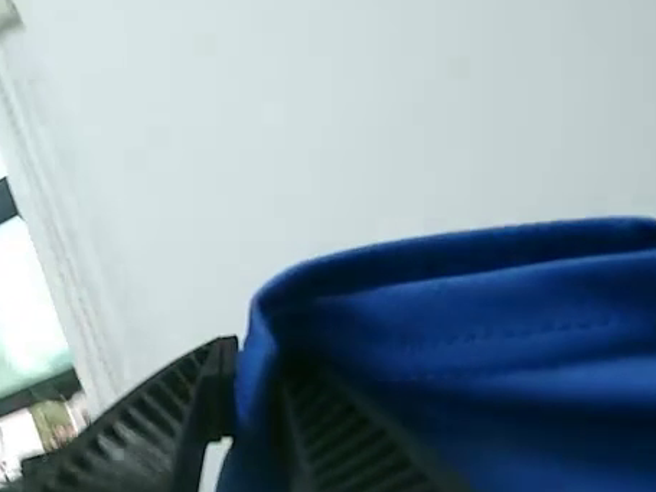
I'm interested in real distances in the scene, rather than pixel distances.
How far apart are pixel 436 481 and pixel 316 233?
623 mm

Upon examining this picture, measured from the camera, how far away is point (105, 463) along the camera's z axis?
91 millimetres

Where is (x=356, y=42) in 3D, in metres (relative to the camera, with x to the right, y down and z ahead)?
(0.031, -0.222, 0.713)

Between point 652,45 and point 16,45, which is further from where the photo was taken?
point 16,45

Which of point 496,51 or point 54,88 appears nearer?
point 496,51

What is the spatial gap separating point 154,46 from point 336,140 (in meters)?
0.25

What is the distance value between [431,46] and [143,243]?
0.39 meters

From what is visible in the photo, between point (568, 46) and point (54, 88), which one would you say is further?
point (54, 88)

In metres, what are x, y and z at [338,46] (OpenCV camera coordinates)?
(0.011, -0.219, 0.718)

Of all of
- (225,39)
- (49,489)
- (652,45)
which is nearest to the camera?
(49,489)

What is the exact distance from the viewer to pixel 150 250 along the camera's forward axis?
75.7cm

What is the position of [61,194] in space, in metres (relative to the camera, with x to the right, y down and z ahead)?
(-0.329, -0.064, 0.784)

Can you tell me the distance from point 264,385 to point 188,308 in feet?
2.11

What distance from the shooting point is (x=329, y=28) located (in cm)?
72.1

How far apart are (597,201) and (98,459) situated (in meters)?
0.64

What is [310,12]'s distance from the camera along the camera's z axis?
72.6 cm

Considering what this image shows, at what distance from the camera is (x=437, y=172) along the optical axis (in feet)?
2.25

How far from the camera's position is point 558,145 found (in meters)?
0.67

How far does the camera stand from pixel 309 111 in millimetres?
722

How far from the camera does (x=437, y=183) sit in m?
0.69

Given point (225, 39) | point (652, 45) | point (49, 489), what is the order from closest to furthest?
1. point (49, 489)
2. point (652, 45)
3. point (225, 39)

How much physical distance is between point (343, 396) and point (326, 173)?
2.000ft

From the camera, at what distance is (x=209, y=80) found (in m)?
0.75
